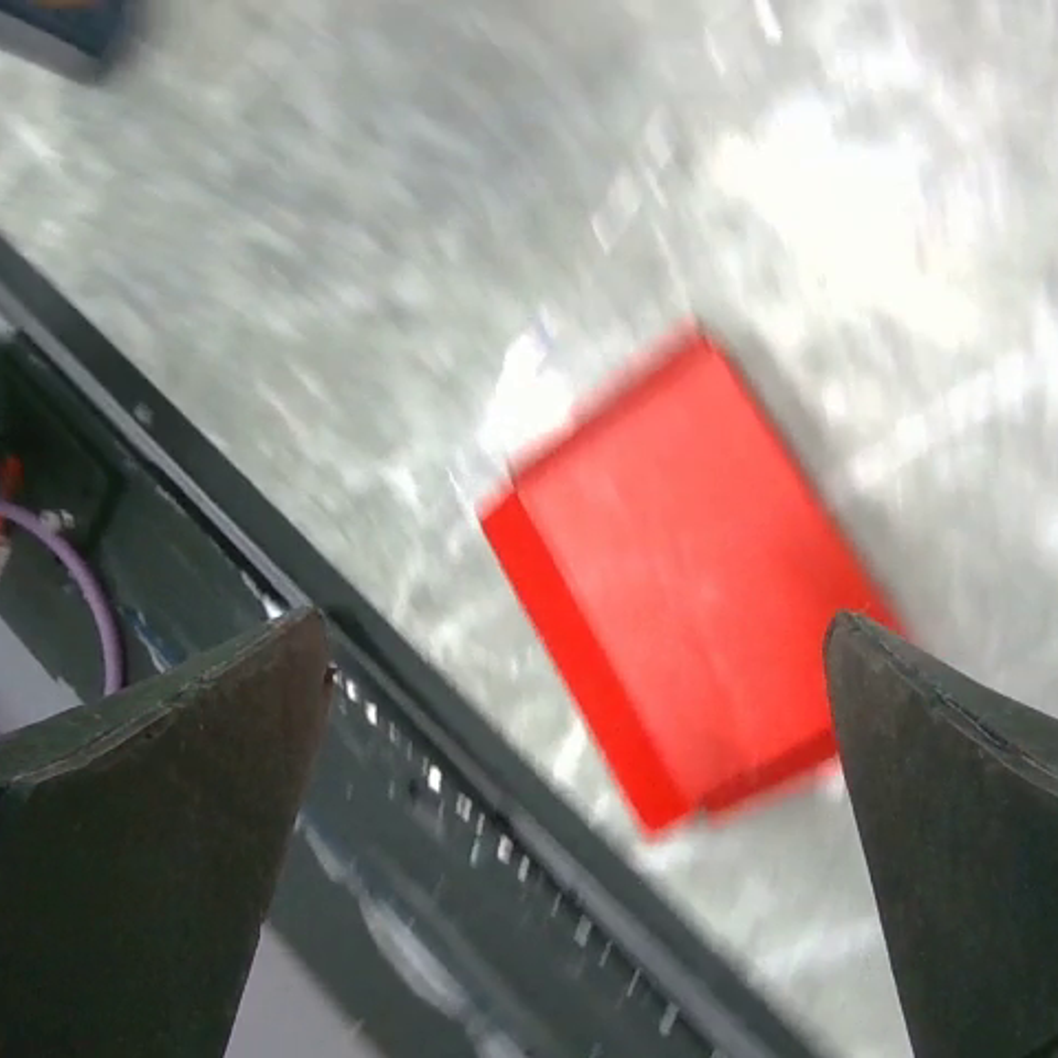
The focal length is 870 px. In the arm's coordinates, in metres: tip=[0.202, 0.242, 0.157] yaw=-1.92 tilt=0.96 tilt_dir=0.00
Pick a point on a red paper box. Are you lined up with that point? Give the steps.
Red paper box: pixel (679, 567)
Where the gripper would land if lowered straight down: (767, 589)
Gap right in the image ≈ -0.028 m
Gap up in the image ≈ 0.006 m
Image right, in the arm's axes = (cos(yaw), sin(yaw)) = (cos(-1.92), sin(-1.92)) = (-0.342, -0.940)
Image up, in the arm's axes = (-sin(yaw), cos(yaw)) = (0.940, -0.342)
Move = gap right × image right + gap up × image up = -0.028 × (-0.342, -0.940) + 0.006 × (0.940, -0.342) = (0.015, 0.024) m
New position = tip + move = (0.202, 0.242) + (0.015, 0.024) = (0.217, 0.266) m
Length of the move = √(0.015² + 0.024²) = 0.028 m
Lined up (within 0.02 m)? 0.028 ≥ 0.02, so no
